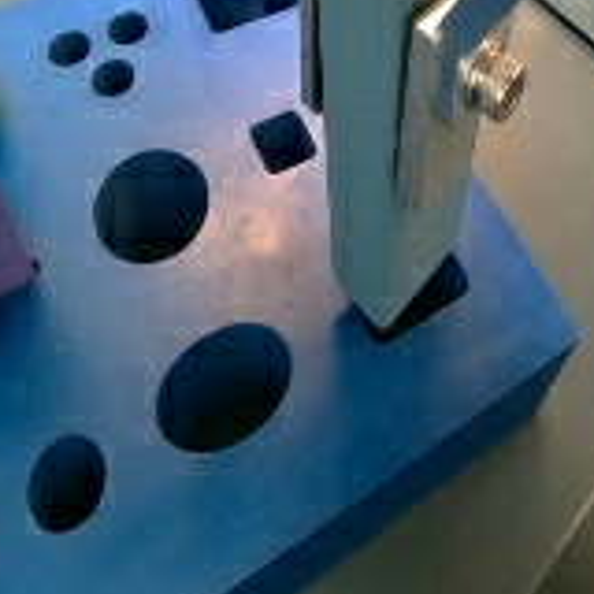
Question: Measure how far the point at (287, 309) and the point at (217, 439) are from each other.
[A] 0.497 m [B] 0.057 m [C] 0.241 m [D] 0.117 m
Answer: [B]

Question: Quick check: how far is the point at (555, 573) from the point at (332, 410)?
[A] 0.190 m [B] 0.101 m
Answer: [B]

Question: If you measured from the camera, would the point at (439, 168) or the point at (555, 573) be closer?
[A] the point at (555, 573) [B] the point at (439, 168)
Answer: [B]

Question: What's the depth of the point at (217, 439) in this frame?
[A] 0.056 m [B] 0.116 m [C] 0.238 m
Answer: [C]

